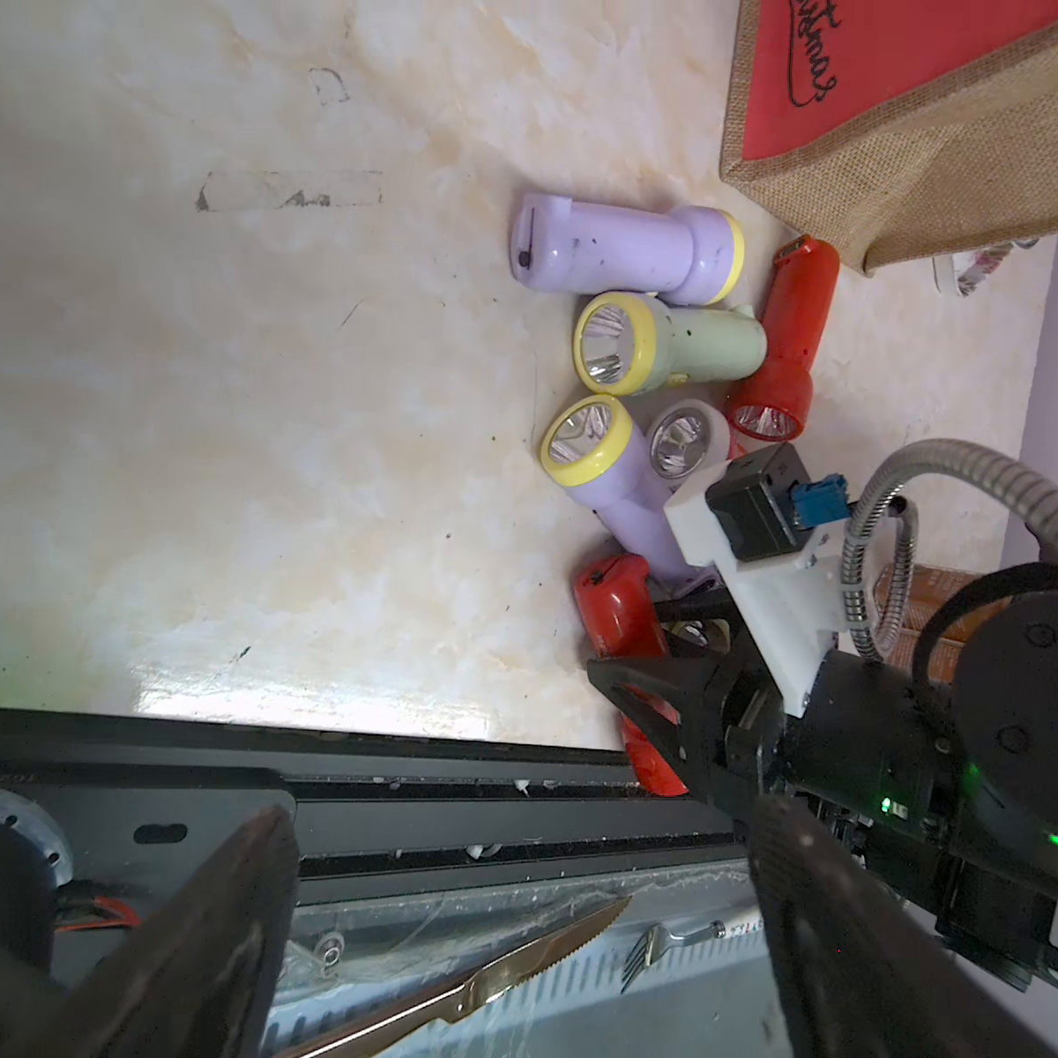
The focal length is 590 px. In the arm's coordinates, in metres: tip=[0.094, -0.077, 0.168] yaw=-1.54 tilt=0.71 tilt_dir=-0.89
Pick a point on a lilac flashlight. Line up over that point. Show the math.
Lilac flashlight: at (584, 248)
Where the gripper would land: (283, 627)
Gap right in the picture: about 0.120 m
Gap up in the picture: about 0.145 m
Picture right, in the arm's axes = (cos(yaw), sin(yaw)) = (cos(-1.54), sin(-1.54)) = (0.031, -1.000)
Picture up, in the arm's axes = (-sin(yaw), cos(yaw)) = (1.000, 0.031)
Move = gap right * picture right + gap up * picture up = 0.120 * (0.031, -1.000) + 0.145 * (1.000, 0.031) = (0.149, -0.116) m
Target = tip + move = (0.094, -0.077) + (0.149, -0.116) = (0.243, -0.193) m
Distance to move = sqrt(0.149^2 + (-0.116)^2) = 0.189 m
Already lined up (within 0.02 m)? 0.189 >= 0.02, so no
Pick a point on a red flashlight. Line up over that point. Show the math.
Red flashlight: at (767, 406)
Where the gripper would land: (283, 627)
Gap right in the picture: about 0.263 m
Gap up in the picture: about 0.090 m
Picture right, in the arm's axes = (cos(yaw), sin(yaw)) = (cos(-1.54), sin(-1.54)) = (0.031, -1.000)
Picture up, in the arm's axes = (-sin(yaw), cos(yaw)) = (1.000, 0.031)
Move = gap right * picture right + gap up * picture up = 0.263 * (0.031, -1.000) + 0.090 * (1.000, 0.031) = (0.098, -0.260) m
Target = tip + move = (0.094, -0.077) + (0.098, -0.260) = (0.192, -0.337) m
Distance to move = sqrt(0.098^2 + (-0.260)^2) = 0.278 m
Already lined up (within 0.02 m)? 0.278 >= 0.02, so no
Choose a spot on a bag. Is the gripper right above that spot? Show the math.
Bag: at (955, 160)
Where the gripper would land: (283, 627)
Gap right in the picture: about 0.376 m
Gap up in the picture: about 0.231 m
Picture right, in the arm's axes = (cos(yaw), sin(yaw)) = (cos(-1.54), sin(-1.54)) = (0.031, -1.000)
Picture up, in the arm's axes = (-sin(yaw), cos(yaw)) = (1.000, 0.031)
Move = gap right * picture right + gap up * picture up = 0.376 * (0.031, -1.000) + 0.231 * (1.000, 0.031) = (0.243, -0.369) m
Target = tip + move = (0.094, -0.077) + (0.243, -0.369) = (0.337, -0.446) m
Distance to move = sqrt(0.243^2 + (-0.369)^2) = 0.442 m
Lined up (within 0.02 m)? 0.442 >= 0.02, so no
